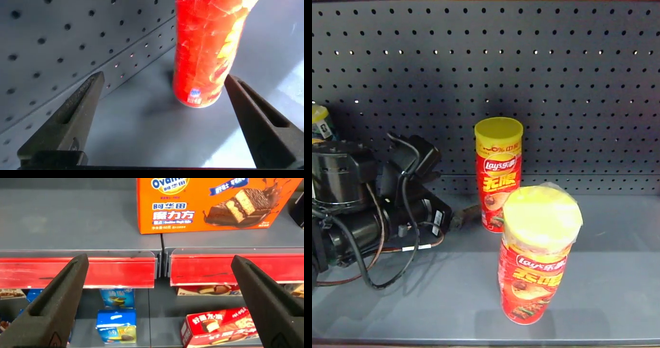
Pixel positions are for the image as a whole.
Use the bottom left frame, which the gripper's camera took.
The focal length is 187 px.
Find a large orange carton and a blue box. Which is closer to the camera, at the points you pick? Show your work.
Large orange carton: at (211, 198), depth ≈ 20.7 cm
Blue box: at (116, 326), depth ≈ 44.8 cm
Comparison: 20.7 < 44.8
Closer: large orange carton
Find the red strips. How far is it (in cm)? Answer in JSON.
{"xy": [109, 272], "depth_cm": 22.4}
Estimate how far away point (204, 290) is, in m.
0.607
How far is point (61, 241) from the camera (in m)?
0.232
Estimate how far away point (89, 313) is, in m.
0.595
